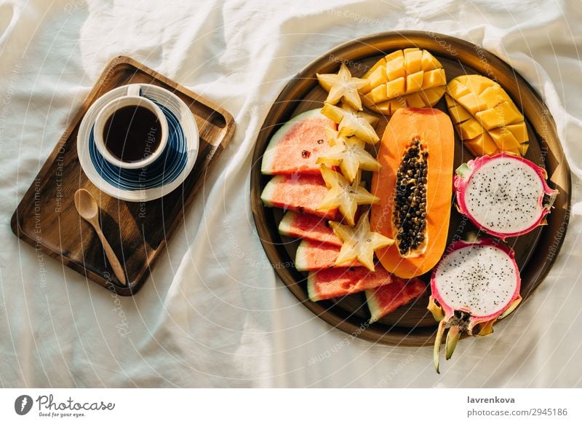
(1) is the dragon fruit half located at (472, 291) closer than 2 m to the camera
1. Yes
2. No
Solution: 1
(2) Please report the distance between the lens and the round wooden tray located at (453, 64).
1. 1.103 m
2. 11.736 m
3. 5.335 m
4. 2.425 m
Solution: 1
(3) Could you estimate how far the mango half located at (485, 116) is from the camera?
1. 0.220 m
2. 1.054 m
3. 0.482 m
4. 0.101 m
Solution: 2
